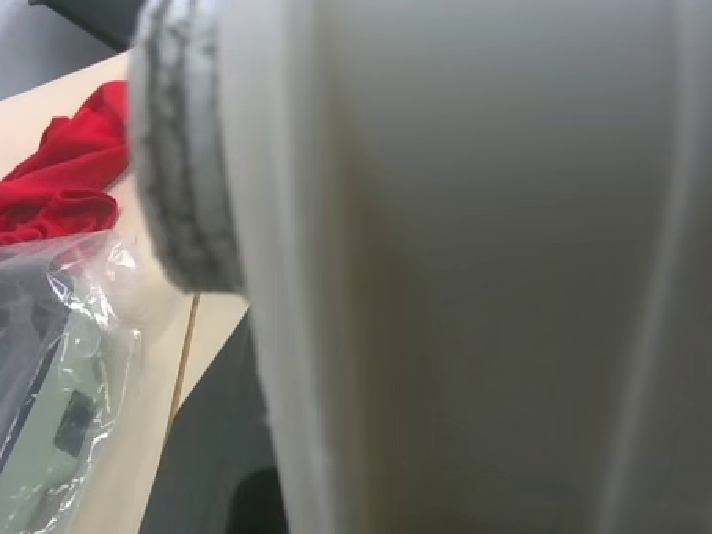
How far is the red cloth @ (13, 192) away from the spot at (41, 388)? Approximately 206 mm.
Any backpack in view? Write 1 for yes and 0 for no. 0
